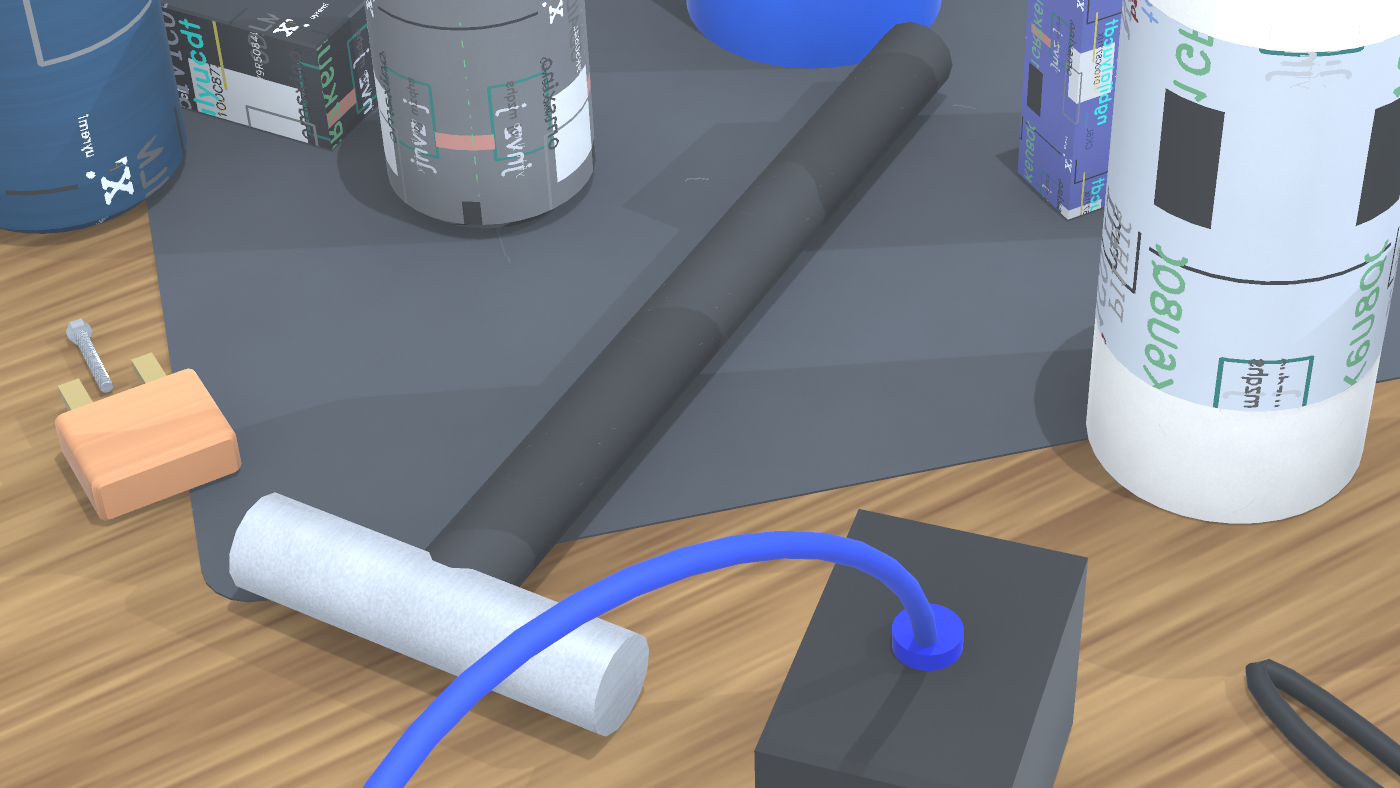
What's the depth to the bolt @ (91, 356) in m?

0.758 meters.

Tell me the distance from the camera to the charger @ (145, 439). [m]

0.712 meters.

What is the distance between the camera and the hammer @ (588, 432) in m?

0.696 meters.

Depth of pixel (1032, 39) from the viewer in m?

0.781 meters.

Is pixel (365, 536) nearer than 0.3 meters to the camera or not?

Nope.

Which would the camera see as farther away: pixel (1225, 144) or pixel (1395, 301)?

Pixel (1395, 301).

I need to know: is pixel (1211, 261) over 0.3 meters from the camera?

Yep.

